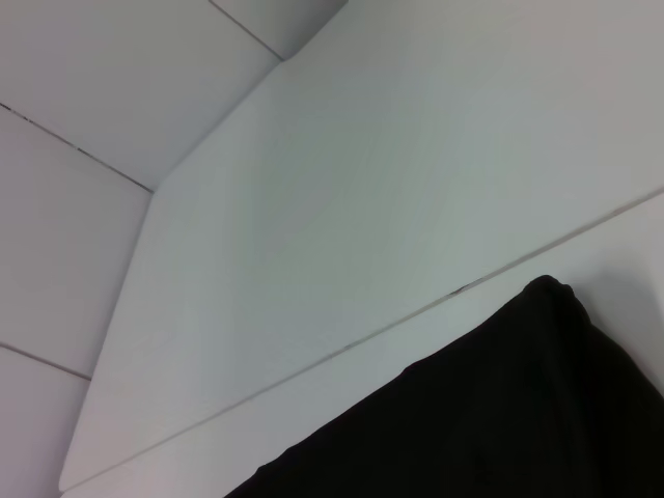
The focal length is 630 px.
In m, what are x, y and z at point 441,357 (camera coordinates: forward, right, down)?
(0.414, 0.068, 0.070)

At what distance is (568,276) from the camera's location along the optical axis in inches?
14.77

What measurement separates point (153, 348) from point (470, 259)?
53.4 centimetres

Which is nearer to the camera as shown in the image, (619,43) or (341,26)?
(619,43)

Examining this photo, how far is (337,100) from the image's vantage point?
0.761m

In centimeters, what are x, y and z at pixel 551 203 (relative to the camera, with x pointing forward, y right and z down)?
(41.2, 13.9, -3.1)

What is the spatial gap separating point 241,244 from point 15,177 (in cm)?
49.4

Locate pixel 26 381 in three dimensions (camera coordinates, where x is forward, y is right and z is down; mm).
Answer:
(925, -454, 189)

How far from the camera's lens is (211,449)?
1.964 feet

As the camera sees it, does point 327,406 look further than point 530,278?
Yes

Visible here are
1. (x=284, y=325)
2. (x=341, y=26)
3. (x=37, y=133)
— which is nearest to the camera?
(x=284, y=325)

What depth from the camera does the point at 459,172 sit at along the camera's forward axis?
1.657 ft

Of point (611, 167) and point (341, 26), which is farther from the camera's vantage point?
point (341, 26)

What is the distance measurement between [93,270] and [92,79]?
0.313 metres

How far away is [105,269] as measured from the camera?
1078 mm

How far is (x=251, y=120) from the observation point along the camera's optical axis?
38.45 inches

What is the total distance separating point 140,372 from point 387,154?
458mm

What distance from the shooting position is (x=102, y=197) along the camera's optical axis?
1128 millimetres

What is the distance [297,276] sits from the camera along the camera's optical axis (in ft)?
2.066

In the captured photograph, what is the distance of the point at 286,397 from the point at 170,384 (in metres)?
0.255

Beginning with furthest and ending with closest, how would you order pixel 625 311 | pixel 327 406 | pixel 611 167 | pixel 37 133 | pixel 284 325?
pixel 37 133 > pixel 284 325 > pixel 327 406 > pixel 611 167 > pixel 625 311

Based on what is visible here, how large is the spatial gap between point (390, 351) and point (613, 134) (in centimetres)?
21.0

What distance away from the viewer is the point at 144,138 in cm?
112.0
